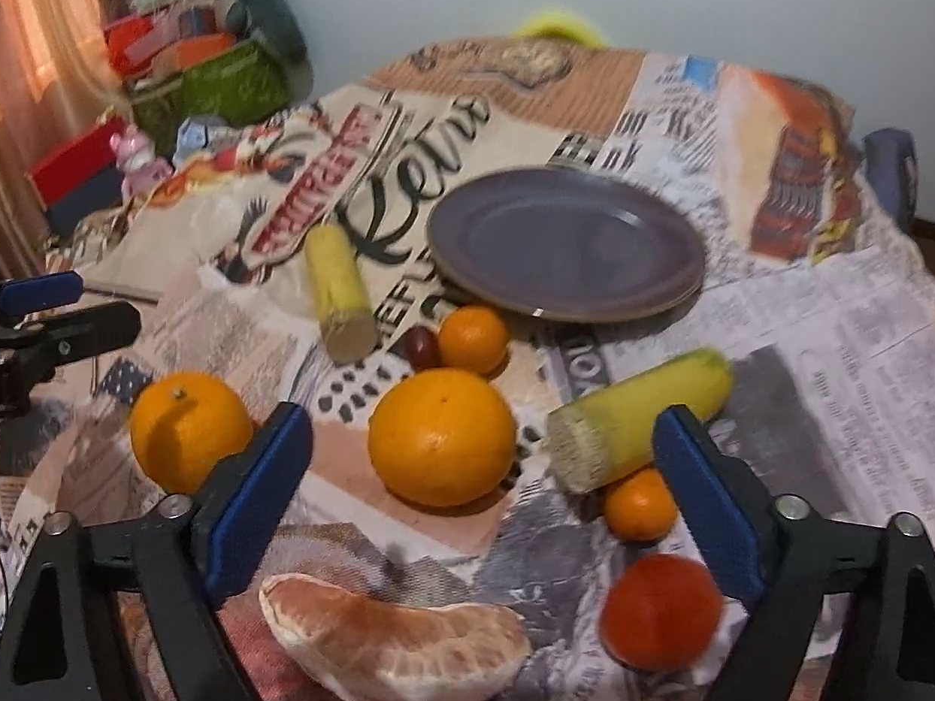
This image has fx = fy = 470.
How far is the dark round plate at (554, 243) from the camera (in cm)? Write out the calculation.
Actual size ≈ 19.3 cm
Edge pixels: (429, 218), (704, 273)
Size in pixels = √((704 − 429)² + (273 − 218)²) = 280 px
Depth = focal length × actual size ÷ size in pixels = 470 × 19.3 ÷ 280 = 32.4 cm
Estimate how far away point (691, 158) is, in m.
0.42
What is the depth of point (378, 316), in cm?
28.9
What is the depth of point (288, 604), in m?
0.14
